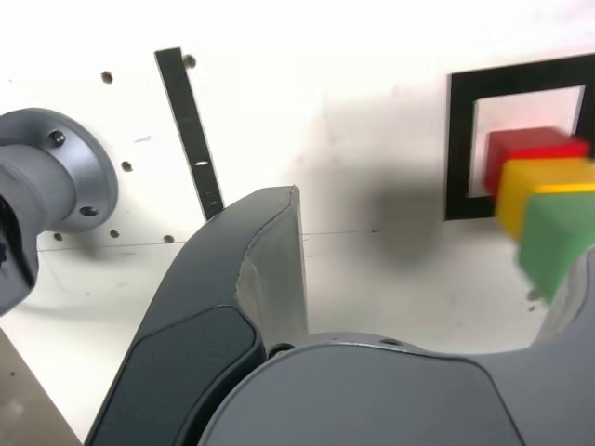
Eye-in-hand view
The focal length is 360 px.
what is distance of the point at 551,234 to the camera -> 16.6 cm
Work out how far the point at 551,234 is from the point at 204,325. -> 16.7 cm
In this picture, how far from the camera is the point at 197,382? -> 6.2 cm
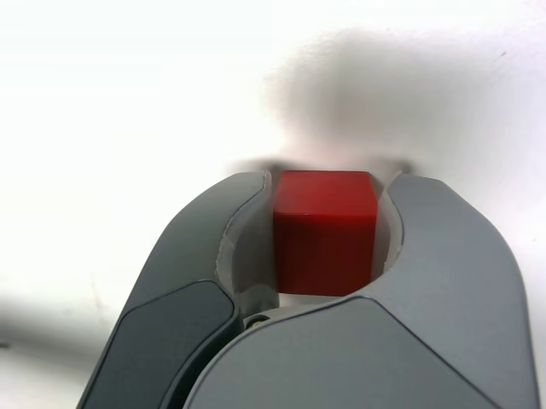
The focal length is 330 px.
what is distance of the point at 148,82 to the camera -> 15.2 cm
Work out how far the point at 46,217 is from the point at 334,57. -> 18.4 cm
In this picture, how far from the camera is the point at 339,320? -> 6.0 cm
